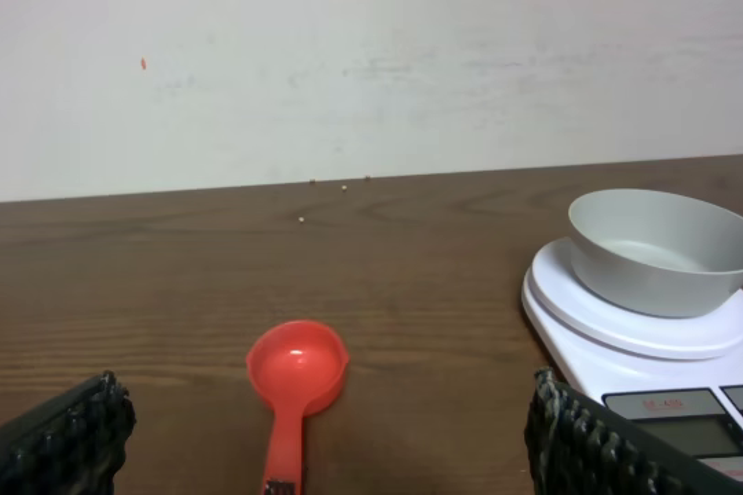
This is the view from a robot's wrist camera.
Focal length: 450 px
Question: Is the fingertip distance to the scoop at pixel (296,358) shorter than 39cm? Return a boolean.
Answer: true

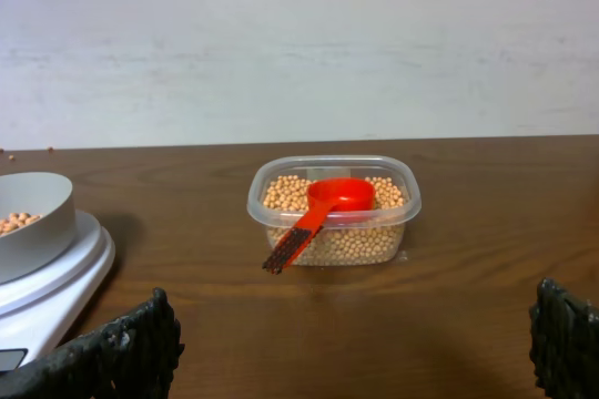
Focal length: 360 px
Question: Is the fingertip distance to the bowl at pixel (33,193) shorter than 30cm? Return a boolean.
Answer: false

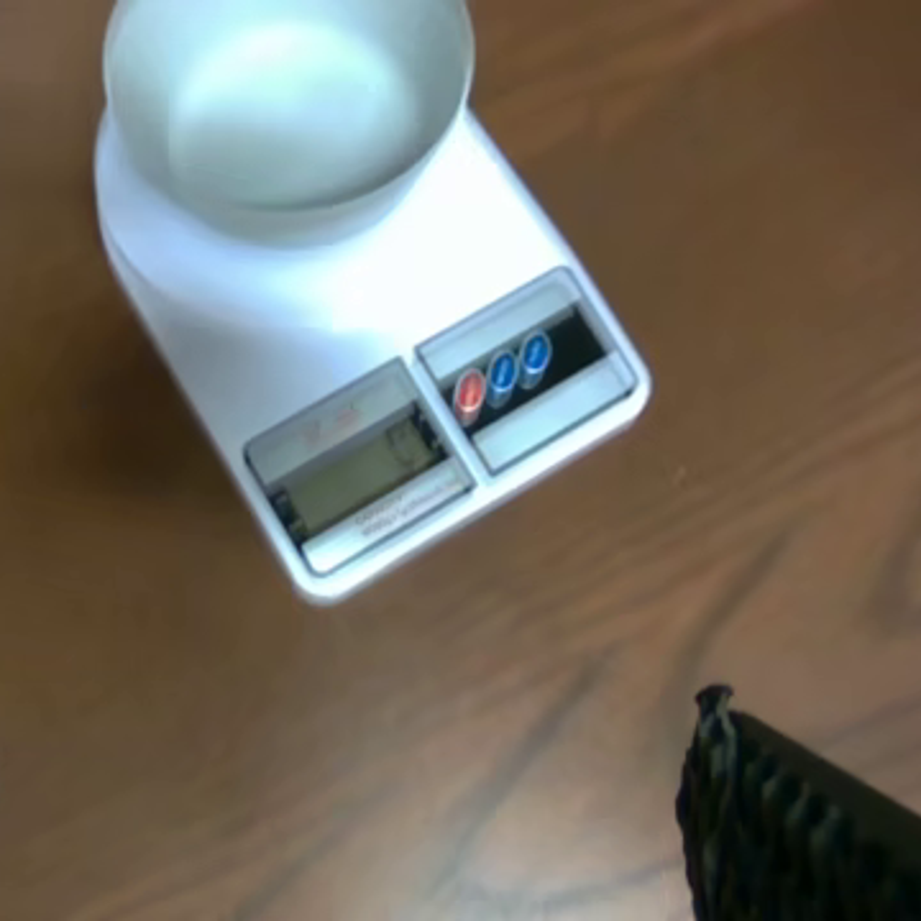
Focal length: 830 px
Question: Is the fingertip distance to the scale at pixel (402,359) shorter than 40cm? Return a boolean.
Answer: true

